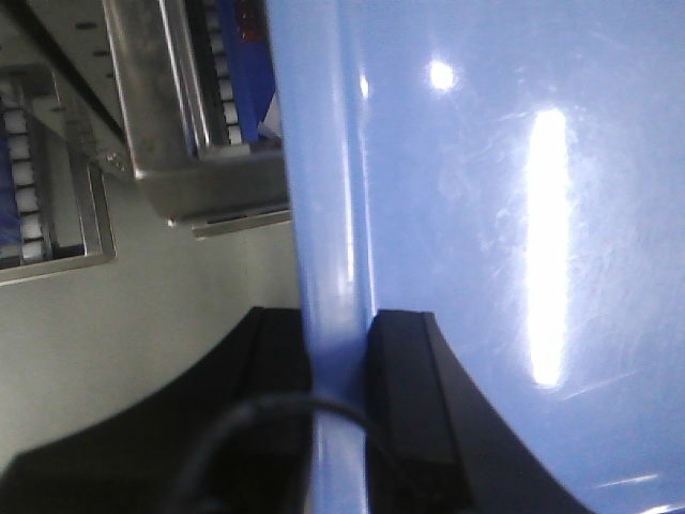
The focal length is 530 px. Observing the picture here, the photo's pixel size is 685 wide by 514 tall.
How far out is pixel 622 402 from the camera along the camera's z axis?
177 mm

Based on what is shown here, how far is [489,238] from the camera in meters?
0.161

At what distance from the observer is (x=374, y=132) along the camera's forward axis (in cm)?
15.3

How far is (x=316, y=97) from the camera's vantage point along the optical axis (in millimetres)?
111

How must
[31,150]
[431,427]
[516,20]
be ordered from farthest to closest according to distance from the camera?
[31,150]
[516,20]
[431,427]

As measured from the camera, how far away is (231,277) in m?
1.104

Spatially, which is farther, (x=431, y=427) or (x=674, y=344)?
(x=674, y=344)

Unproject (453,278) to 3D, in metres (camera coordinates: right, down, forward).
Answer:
(0.038, 0.014, 0.162)

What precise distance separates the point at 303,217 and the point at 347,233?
1.0 centimetres

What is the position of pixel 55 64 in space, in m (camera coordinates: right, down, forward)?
(-0.184, -0.114, 0.358)

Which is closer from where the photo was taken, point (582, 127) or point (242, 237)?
point (582, 127)

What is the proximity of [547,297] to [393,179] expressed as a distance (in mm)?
62

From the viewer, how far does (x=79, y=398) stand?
3.354 ft

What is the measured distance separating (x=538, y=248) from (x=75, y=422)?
1.102m

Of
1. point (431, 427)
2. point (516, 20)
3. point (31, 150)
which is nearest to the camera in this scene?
point (431, 427)

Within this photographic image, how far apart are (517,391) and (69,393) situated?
1036 millimetres

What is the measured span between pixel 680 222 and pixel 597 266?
0.031 metres

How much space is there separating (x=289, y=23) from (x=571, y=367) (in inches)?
5.42

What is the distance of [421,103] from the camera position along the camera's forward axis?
0.499 feet

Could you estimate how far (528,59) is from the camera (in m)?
0.155

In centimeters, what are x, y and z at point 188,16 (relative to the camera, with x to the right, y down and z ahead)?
(-7.3, -11.4, 27.7)

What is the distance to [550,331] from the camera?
0.169 m

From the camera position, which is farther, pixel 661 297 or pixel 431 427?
pixel 661 297
